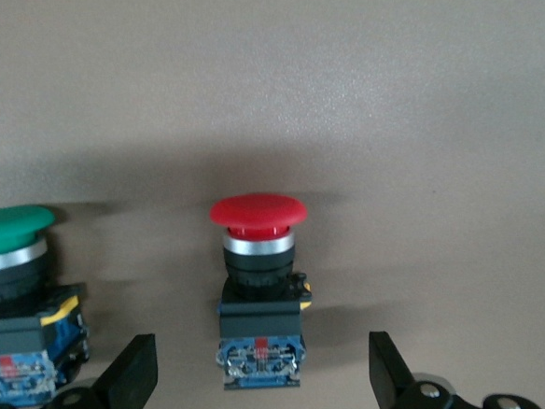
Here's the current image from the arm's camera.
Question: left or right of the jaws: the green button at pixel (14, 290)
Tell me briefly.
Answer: To line up with the green button at pixel (14, 290), the gripper must shift left.

